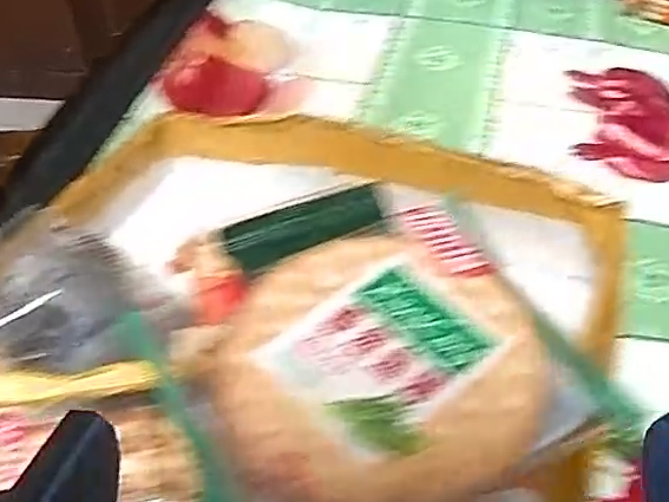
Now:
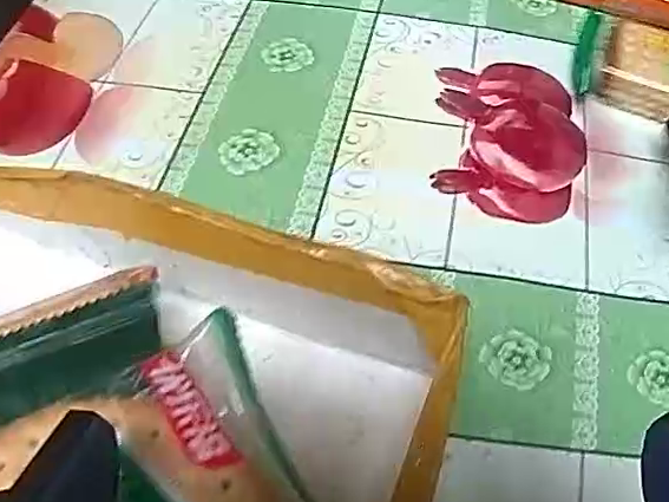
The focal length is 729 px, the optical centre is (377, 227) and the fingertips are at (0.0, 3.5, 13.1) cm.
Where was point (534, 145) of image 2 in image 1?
[650, 127]
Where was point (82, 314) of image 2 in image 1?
[326, 202]
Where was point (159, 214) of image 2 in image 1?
[371, 146]
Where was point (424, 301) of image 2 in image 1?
[594, 206]
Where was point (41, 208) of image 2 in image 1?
[253, 150]
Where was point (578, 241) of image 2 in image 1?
out of view
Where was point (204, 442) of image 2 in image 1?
[464, 259]
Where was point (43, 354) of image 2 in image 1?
[294, 230]
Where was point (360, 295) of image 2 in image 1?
[536, 209]
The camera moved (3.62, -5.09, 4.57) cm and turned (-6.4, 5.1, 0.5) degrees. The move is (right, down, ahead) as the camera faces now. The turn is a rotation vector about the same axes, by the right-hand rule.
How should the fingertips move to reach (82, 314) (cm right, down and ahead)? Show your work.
In image 1: (326, 202)
Lens distortion: significant, but it mostly cancels in the depth
Corrected for the turn = (326, 202) rotated by (6.4, -5.1, -0.5) degrees = (259, 120)
Shift in y = 120 - 314 = -194 px
Pixels from centre = 120 - 227 = -107 px
Depth = (focal length · move down - pixels from centre · move ahead) / shift = (729 · (-5.09) - (-107) · 4.57) / (-194) = (-3710.61 - (-488.99)) / (-194) = -3221.62 / (-194) = 16.6 cm
Right of the camera ≈ -7.2 cm
Down from the camera ≈ 2.1 cm
From the fingertips = (right, down, depth) - fingertips = (-7.2, 2.1, 16.6) - (0.0, 3.5, 13.1) = (-7.2, -1.4, 3.5) cm
Between the fingers? no
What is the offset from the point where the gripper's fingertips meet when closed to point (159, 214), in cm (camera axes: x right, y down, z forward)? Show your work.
In image 1: (371, 146)
Lens distortion: small
Corrected for the turn = (371, 146) rotated by (6.4, -5.1, -0.5) degrees = (304, 62)
Shift in y = 62 - 214 = -152 px
Pixels from centre = 62 - 227 = -165 px
Depth = (focal length · move down - pixels from centre · move ahead) / shift = (729 · (-5.09) - (-165) · 4.57) / (-152) = (-3710.61 - (-754.05)) / (-152) = -2956.56 / (-152) = 19.5 cm
Right of the camera ≈ -6.0 cm
Down from the camera ≈ -0.4 cm
From the fingertips = (right, down, depth) - fingertips = (-6.0, -0.4, 19.5) - (0.0, 3.5, 13.1) = (-6.0, -3.9, 6.4) cm
Between the fingers? no
